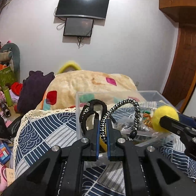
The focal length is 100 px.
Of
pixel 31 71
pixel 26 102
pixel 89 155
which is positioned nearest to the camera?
pixel 89 155

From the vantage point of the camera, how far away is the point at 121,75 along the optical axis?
2.826ft

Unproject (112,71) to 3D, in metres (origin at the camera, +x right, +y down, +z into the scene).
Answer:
(0.248, -0.457, 1.555)

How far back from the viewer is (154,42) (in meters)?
1.378

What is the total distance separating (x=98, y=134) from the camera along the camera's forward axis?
0.292ft

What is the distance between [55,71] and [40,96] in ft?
3.159

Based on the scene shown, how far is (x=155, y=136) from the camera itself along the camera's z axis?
0.122 metres

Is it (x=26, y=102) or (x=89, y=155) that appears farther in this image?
(x=26, y=102)

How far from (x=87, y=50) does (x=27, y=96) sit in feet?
3.625

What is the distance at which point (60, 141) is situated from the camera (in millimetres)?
189

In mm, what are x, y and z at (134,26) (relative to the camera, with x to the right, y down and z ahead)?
(598, -1206, 1173)

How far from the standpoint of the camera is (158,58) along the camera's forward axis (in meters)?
1.582

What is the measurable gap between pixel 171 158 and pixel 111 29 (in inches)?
61.94

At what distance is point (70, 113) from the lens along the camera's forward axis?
0.275 metres

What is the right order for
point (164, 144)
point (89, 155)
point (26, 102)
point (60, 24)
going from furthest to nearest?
point (60, 24)
point (26, 102)
point (164, 144)
point (89, 155)

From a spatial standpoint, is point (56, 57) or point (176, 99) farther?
point (176, 99)

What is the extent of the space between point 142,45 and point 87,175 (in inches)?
72.88

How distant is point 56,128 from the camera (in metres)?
0.216

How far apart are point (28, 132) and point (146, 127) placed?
0.270 meters

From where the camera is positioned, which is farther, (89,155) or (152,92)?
(152,92)

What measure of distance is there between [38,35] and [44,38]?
0.126 metres

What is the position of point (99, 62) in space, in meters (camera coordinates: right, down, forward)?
(0.020, -0.566, 1.429)

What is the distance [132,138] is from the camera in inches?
4.25
